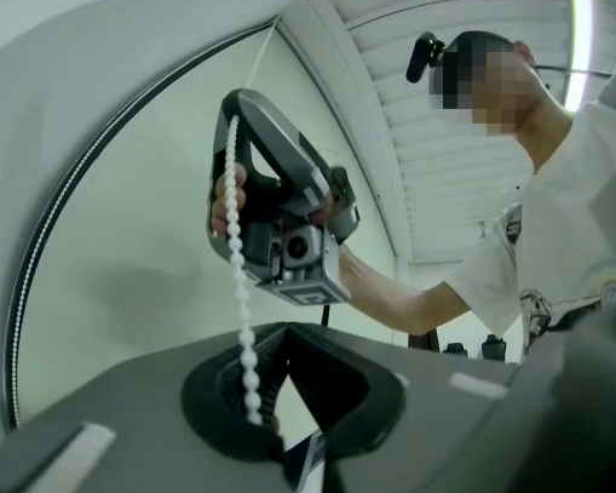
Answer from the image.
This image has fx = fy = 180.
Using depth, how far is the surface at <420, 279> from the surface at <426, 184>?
About 2.01 m.

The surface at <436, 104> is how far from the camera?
About 1.03 m.

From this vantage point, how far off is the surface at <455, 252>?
About 3.11 m.

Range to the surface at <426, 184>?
About 1.84 m.

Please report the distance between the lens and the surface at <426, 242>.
About 3.04 m.

